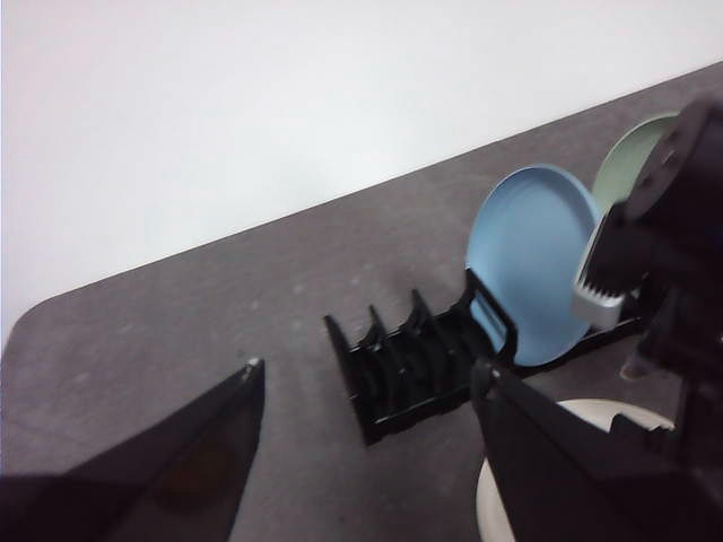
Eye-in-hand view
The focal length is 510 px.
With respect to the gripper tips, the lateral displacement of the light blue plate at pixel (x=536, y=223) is seventeen centimetres to the right.
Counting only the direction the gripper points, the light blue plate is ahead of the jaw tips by forty-one centimetres.
